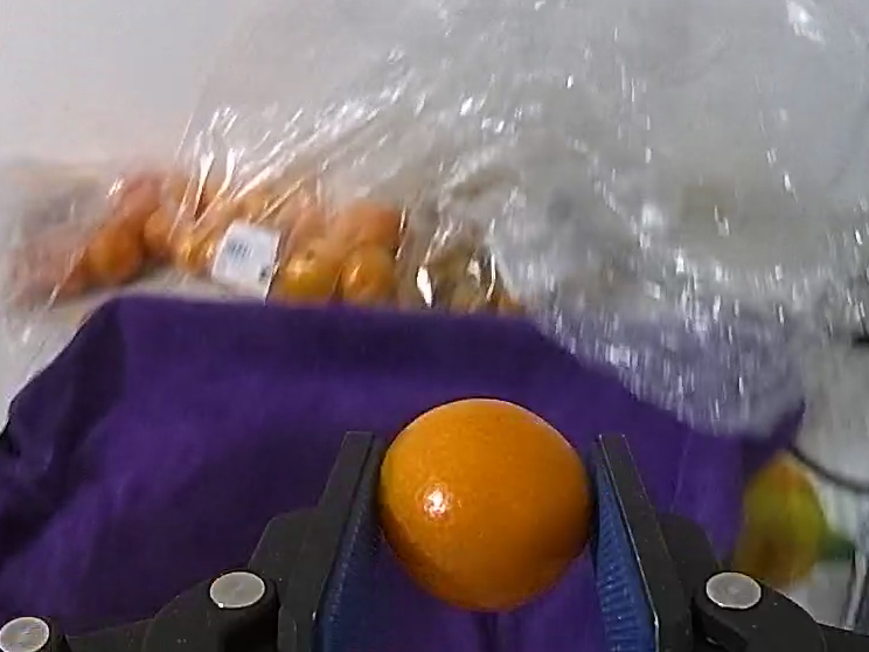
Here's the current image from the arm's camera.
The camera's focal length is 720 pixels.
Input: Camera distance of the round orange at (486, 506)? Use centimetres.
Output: 10.0 centimetres
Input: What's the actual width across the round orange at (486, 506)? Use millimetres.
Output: 31 millimetres
